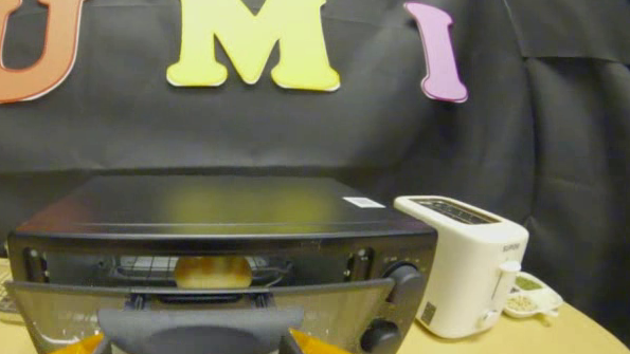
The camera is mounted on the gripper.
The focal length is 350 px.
1. Tell me the distance from the camera to the white pop-up toaster at 466,264.
Approx. 36.6 cm.
2. Say the depth of the pale golden bun at 213,272.
Approx. 21.4 cm.
3. I'm trying to tell which is farther from the camera, the black cloth wall at 186,137 or point 247,202.
The black cloth wall at 186,137.
4. depth from camera for point 171,36
Approx. 57.1 cm.
